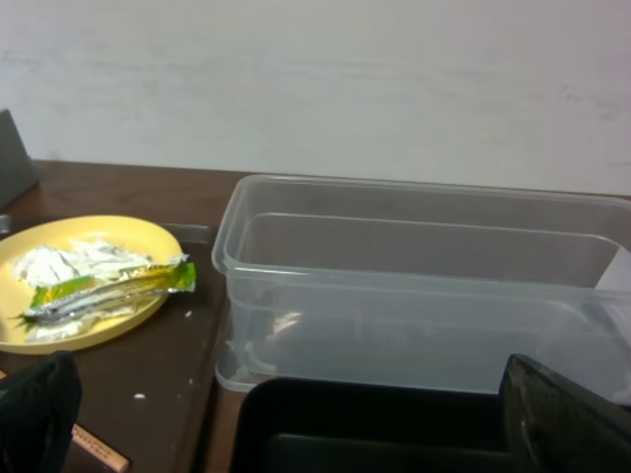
Could you tell me how far apart point (225, 272) and point (597, 421) really are? (Unit: centimetres) Just the number. 20.2
Report the point-to-point distance between point (297, 160) and point (617, 192). (Unit: centimetres) Just the number. 45.0
Range to point (617, 192)? (Unit: centimetres) Just the number. 62.5
how far behind point (597, 421), depth-wise, is point (614, 342)? (Unit: centimetres) Just the number. 20.6
In three-dimensional space, how far apart are point (535, 29) and point (614, 342)? (Unit: centimetres) Just the number. 40.2
